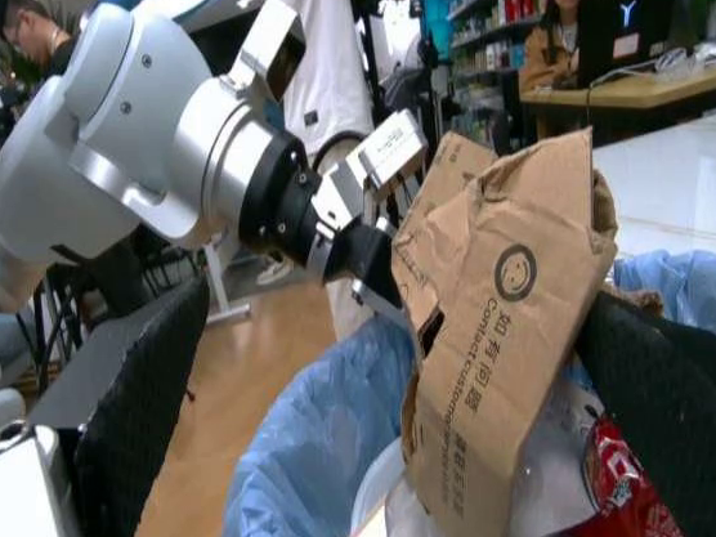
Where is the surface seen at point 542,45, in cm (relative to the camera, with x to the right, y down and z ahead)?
(91.1, -82.2, 210.3)

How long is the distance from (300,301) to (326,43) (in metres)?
1.634

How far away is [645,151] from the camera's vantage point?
0.728 m

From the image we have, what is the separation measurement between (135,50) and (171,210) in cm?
7.8

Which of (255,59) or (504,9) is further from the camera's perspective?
(504,9)

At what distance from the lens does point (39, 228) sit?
13.82 inches

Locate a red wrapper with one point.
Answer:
(622, 487)

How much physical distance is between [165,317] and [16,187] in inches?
13.09

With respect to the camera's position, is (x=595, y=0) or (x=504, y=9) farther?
(x=504, y=9)

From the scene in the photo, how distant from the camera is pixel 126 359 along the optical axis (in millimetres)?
79

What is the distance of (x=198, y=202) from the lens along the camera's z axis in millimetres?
278

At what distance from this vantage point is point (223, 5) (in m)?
5.205

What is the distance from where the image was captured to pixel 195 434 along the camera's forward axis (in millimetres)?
1805

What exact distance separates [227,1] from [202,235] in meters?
5.711

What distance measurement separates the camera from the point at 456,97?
13.406 feet

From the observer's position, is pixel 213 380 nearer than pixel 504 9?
Yes

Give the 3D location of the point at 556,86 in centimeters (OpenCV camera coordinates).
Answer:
(92.3, -63.0, 197.8)

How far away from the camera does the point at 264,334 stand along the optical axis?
8.147 ft
